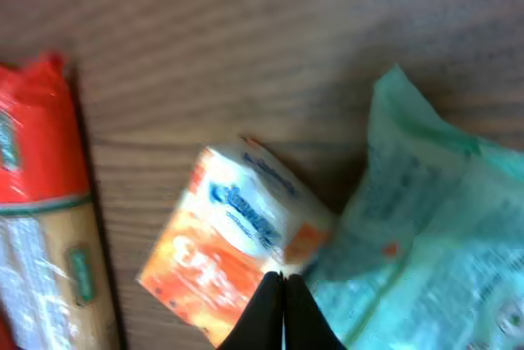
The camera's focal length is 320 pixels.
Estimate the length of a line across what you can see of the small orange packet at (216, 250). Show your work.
Physical span ≈ 7.5 cm
Endpoints: (168, 309), (286, 167)
Apparent span = sqrt((286 - 168)^2 + (309 - 167)^2) = 185 px
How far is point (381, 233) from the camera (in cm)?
9.1
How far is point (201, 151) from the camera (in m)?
0.137
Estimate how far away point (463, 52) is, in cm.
9.8
